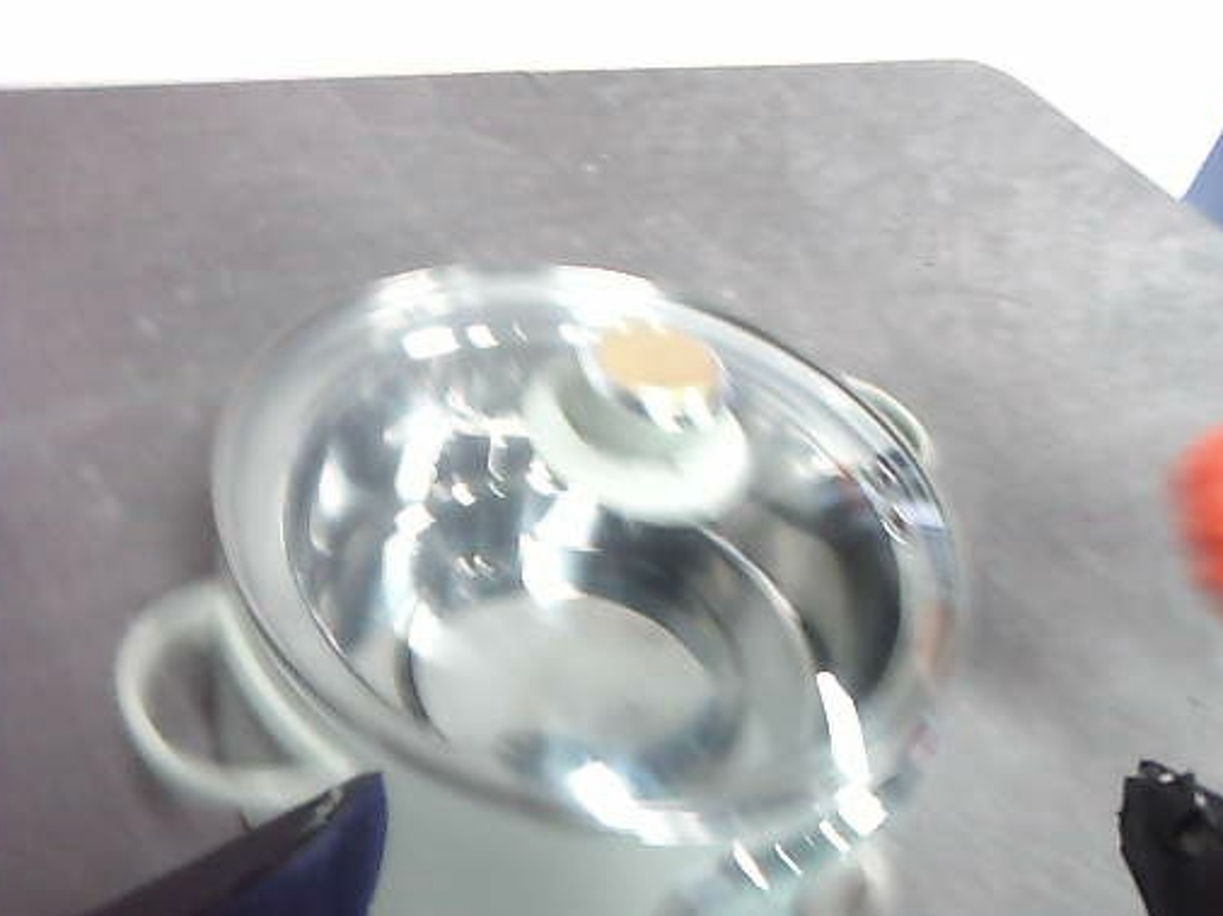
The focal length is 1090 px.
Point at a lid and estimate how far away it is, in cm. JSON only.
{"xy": [600, 557], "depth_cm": 48.9}
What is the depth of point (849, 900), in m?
0.349
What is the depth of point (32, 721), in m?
0.400
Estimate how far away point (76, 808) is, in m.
0.384
